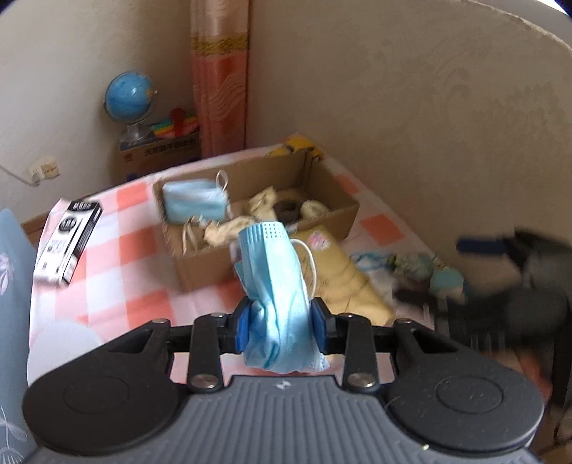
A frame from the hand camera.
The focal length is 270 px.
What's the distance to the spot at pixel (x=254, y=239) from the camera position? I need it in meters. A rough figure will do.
0.14

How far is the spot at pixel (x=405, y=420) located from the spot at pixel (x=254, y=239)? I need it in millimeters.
115

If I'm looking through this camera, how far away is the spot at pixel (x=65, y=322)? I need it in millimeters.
171

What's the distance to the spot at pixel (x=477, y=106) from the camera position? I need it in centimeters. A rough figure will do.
23

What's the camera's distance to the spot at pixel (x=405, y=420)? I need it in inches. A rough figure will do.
2

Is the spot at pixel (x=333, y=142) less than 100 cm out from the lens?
Yes

